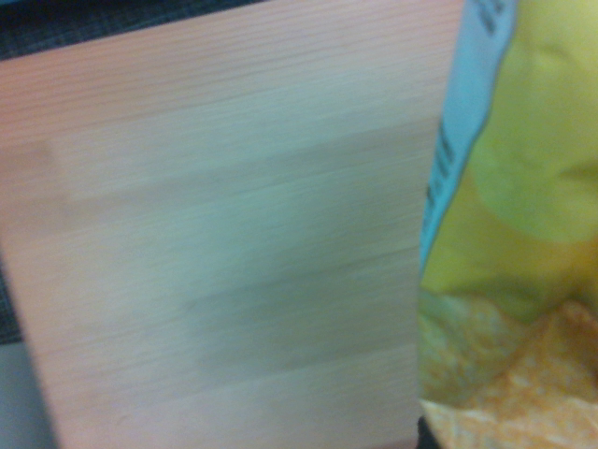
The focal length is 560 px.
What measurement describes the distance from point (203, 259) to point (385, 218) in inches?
3.11

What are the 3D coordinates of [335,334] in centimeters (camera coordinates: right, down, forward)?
(1.5, 4.9, 23.9)

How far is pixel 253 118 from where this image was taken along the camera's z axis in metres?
0.239

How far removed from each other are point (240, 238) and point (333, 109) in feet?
0.220

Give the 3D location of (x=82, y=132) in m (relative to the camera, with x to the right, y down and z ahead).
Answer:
(-0.091, -0.036, 0.239)

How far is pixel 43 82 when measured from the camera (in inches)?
9.47

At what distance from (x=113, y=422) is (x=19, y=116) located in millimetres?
131

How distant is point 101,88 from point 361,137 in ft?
0.367

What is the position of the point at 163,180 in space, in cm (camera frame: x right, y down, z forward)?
(-5.7, -1.6, 23.8)

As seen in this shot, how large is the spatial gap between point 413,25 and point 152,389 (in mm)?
189

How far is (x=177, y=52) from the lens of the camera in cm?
24.4

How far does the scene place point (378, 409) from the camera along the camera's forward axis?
233 mm

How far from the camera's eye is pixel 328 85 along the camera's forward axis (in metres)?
0.241

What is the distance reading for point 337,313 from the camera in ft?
0.784

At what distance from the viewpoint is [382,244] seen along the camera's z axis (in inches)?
9.48

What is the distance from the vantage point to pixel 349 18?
244 millimetres

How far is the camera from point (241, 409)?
23.6cm
